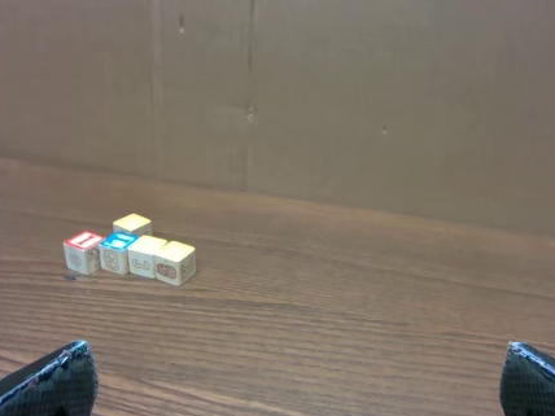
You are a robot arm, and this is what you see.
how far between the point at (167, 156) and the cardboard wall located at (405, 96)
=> Looks like 36.1cm.
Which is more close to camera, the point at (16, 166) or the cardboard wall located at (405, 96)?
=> The cardboard wall located at (405, 96) is closest.
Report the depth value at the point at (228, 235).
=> About 52.6cm.
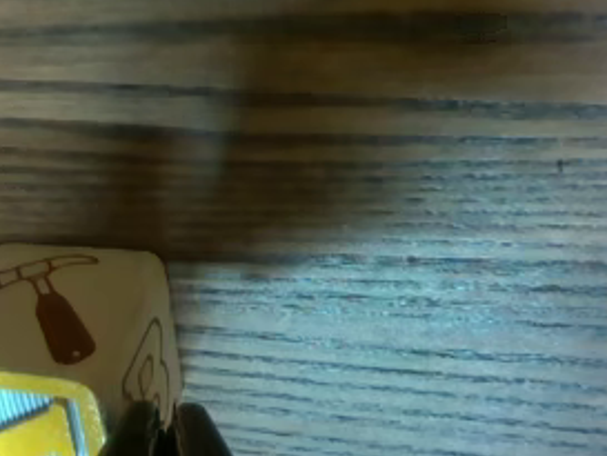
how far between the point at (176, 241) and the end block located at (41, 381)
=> Looks like 3.2cm.
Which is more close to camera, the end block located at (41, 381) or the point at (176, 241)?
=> The end block located at (41, 381) is closest.
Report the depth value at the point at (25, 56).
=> About 9.7cm.
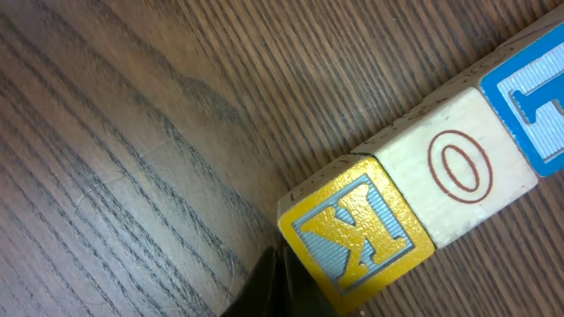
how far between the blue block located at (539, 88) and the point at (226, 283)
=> Looks like 11.2cm.
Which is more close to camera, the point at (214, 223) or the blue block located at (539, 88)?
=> The blue block located at (539, 88) is closest.
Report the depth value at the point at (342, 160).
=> About 9.2cm.
